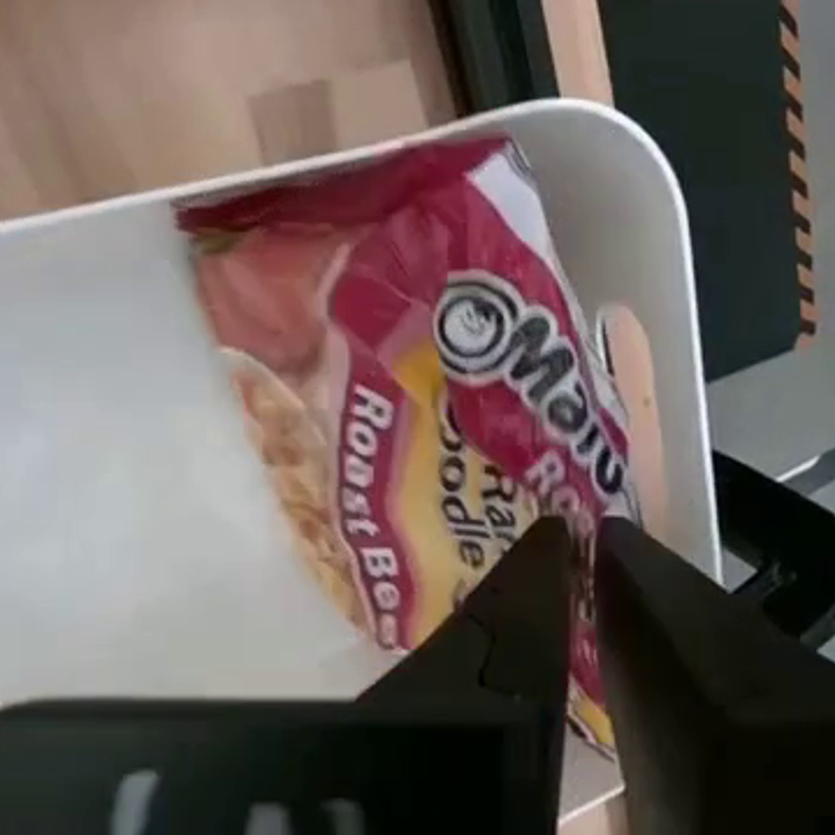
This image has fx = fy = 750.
In which lateral direction, left or right, does the dark red Roast Beef packet near (434, 441) sit relative to the gripper?

left

Please estimate how far the dark red Roast Beef packet near (434, 441) lies ahead of the gripper tips along its pointing axis. [m]

0.019

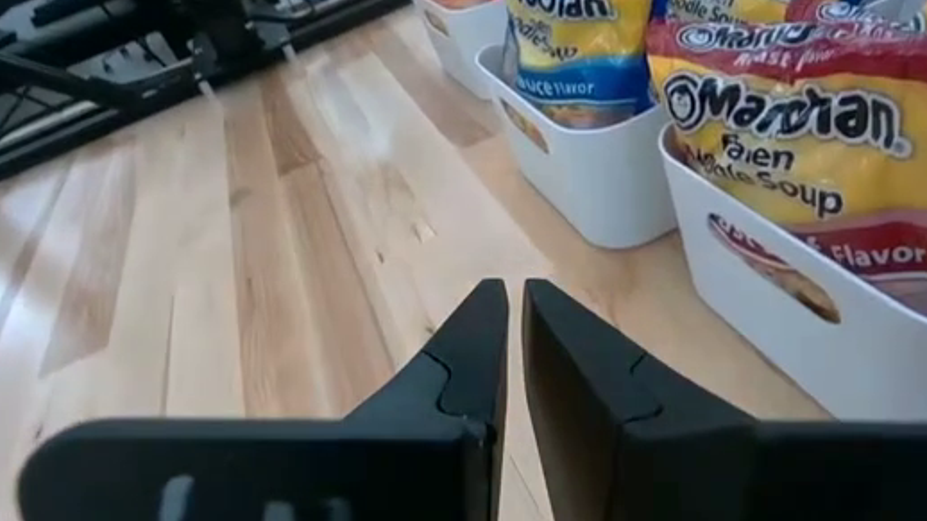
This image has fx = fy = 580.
In which lateral direction, left or right, does the red packets near (793, 122) sit relative to the gripper?

right

Please estimate how far the red packets near (793, 122) lies ahead of the gripper tips along its pointing axis. [m]

0.076

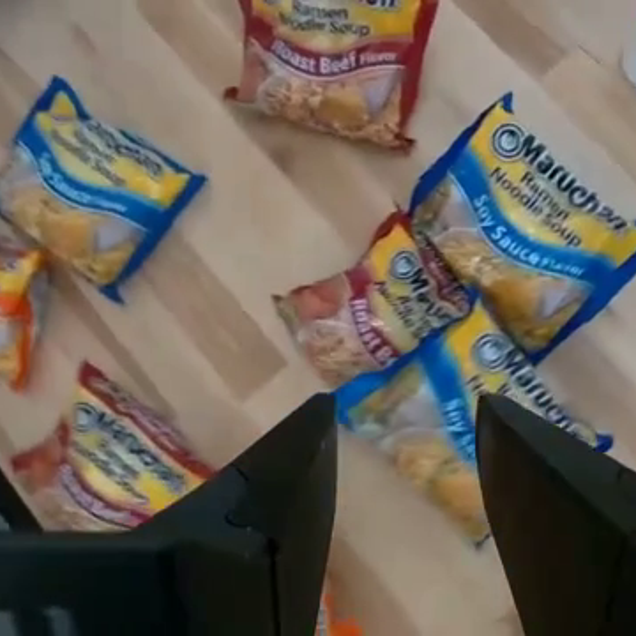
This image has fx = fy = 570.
In which lateral direction, left or right, does the blue soy-sauce packet near (534, 230) sit relative to the gripper?

right

Please estimate how far the blue soy-sauce packet near (534, 230) lies ahead of the gripper tips along its pointing axis. [m]

0.249

